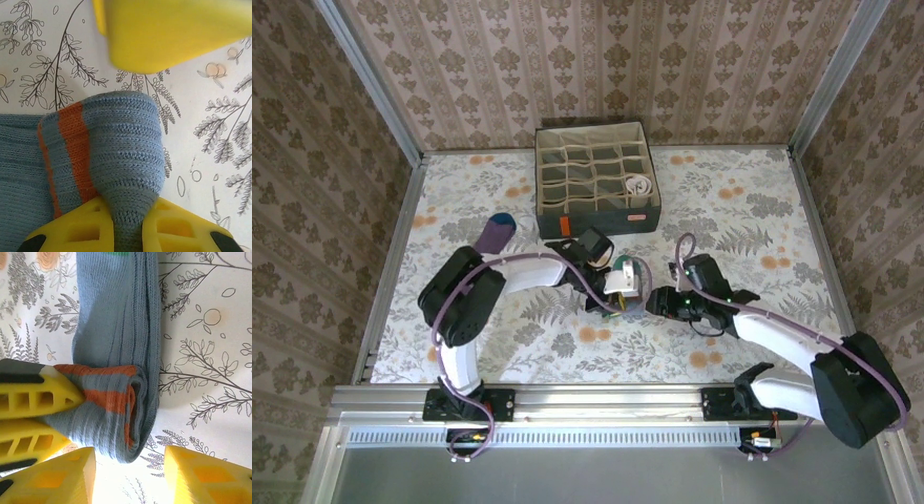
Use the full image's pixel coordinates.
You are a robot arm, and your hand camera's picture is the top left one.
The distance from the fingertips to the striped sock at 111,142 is 3 cm.
